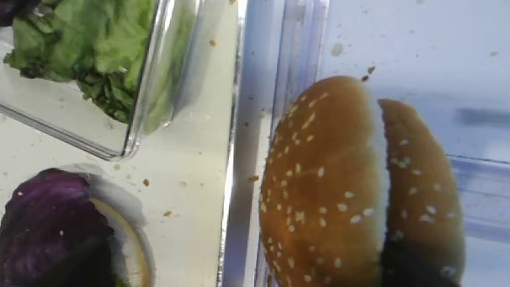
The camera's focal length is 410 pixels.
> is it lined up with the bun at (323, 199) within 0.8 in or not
No
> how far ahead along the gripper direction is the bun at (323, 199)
0.9 cm or so.
